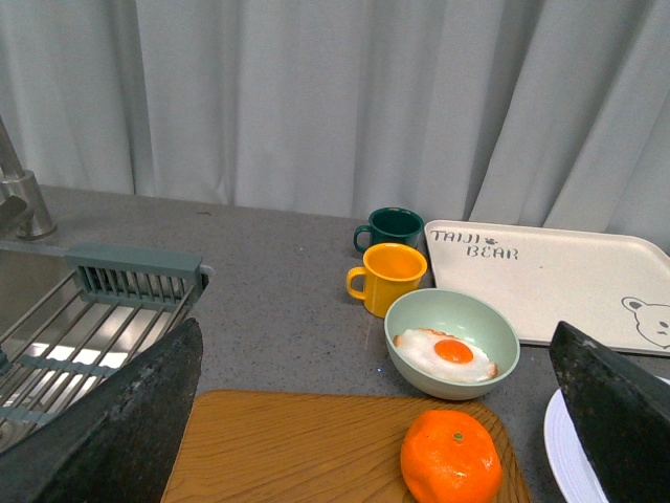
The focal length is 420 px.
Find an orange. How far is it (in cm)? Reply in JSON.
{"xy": [450, 457], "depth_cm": 29.7}
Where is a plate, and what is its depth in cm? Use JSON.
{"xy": [565, 456], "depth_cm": 34.5}
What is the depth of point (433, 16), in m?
0.54
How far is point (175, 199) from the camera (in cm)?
75.7
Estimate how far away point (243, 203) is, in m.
0.74
